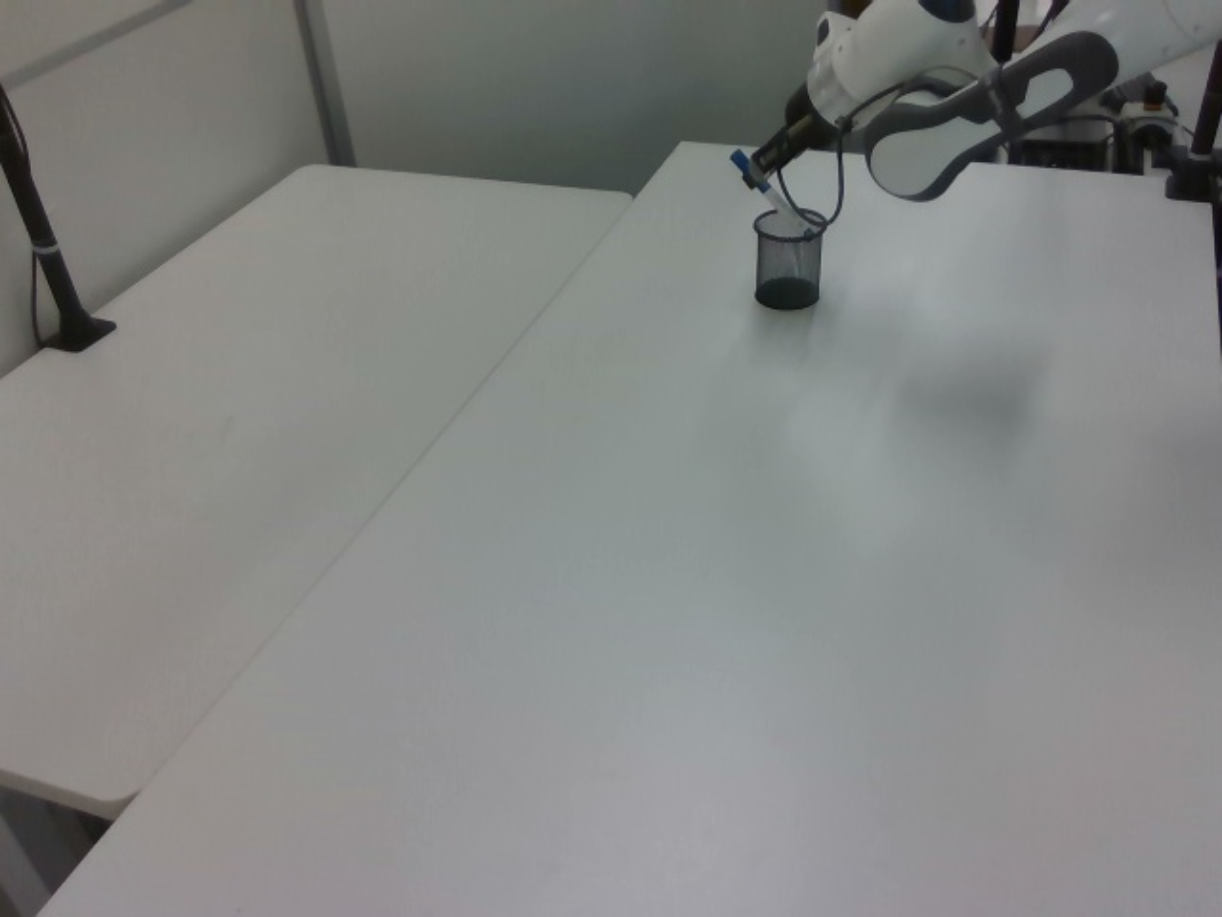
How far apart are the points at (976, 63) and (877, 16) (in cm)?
10.8
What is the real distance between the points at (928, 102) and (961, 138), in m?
0.057
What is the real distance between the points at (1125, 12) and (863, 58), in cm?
26.9
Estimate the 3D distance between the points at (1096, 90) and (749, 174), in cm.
47.6
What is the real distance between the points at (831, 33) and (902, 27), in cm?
13.5
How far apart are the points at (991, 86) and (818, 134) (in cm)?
26.6
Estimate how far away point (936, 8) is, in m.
1.108
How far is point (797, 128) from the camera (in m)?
1.295
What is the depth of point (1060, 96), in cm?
101.9
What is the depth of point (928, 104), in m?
1.113
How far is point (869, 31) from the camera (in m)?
1.157
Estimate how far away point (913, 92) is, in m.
1.143
